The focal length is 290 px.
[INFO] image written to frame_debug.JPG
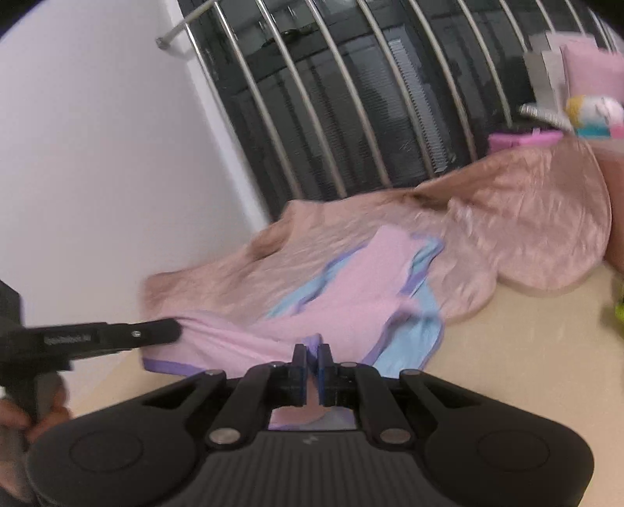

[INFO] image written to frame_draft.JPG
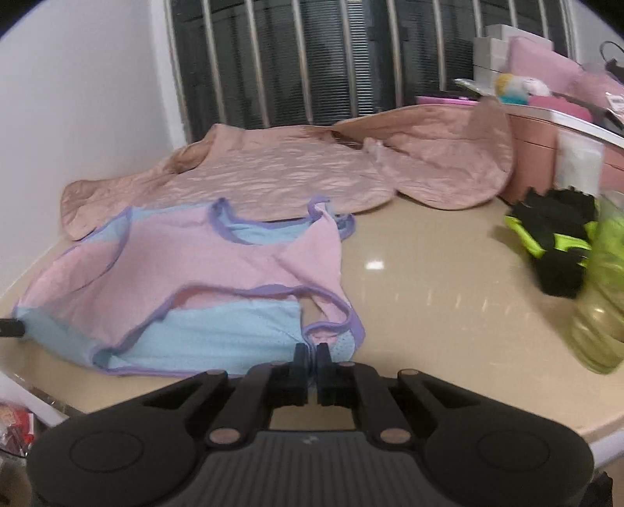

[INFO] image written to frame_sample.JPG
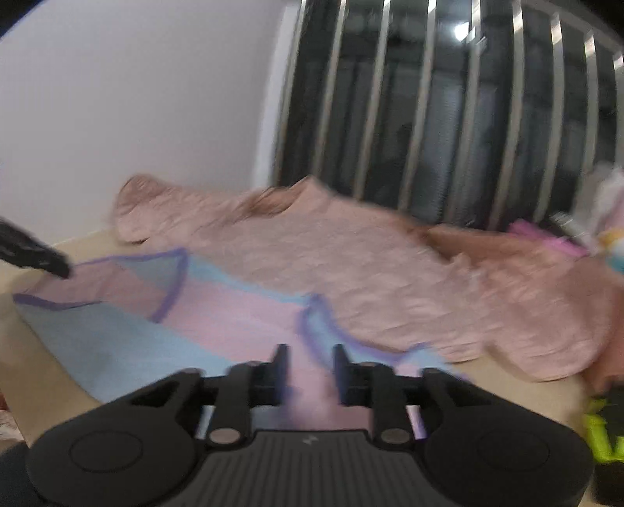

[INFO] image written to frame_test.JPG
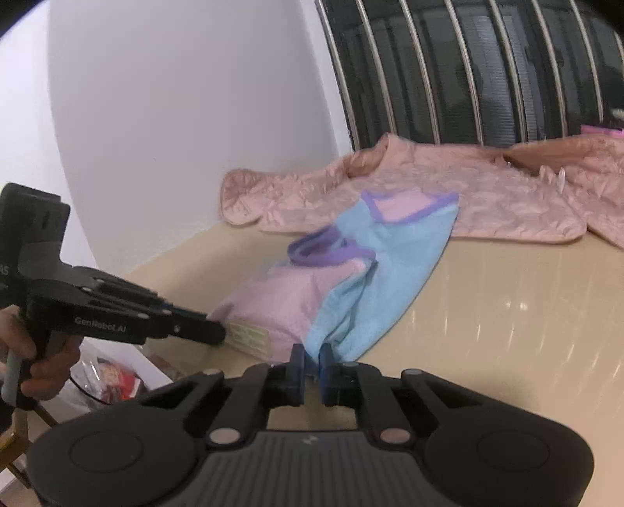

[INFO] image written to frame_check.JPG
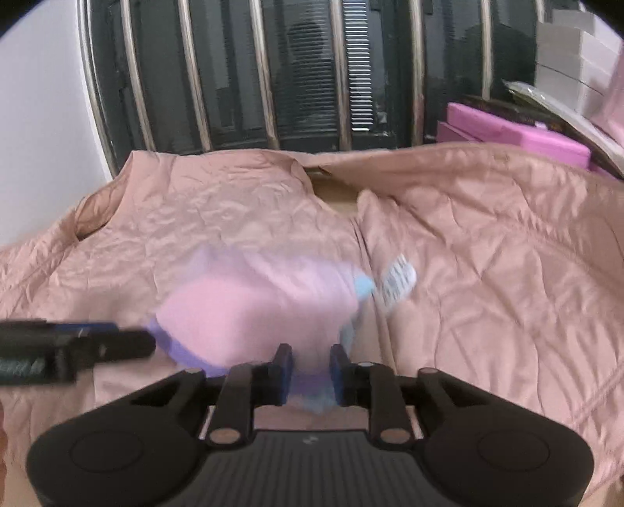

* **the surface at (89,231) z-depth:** 41.2 cm
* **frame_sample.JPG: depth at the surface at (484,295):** 41.0 cm
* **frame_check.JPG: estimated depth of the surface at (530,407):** 13.5 cm
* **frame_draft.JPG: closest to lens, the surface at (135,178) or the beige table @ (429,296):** The beige table @ (429,296)
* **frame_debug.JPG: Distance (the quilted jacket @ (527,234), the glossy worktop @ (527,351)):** 23.1 cm
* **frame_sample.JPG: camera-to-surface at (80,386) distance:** 15.8 cm
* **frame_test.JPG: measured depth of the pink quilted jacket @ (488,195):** 39.0 cm
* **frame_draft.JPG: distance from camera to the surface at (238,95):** 75.3 cm
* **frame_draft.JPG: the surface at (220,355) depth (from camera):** 16.0 cm
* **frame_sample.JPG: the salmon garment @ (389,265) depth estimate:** 48.9 cm
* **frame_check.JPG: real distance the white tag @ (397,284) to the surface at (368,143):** 42.0 cm
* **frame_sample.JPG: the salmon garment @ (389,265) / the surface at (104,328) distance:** 43.2 cm
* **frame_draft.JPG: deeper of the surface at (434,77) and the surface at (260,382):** The surface at (434,77)
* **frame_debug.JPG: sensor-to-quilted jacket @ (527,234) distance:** 33.9 cm
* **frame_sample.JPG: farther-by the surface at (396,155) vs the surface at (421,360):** 51.7 cm
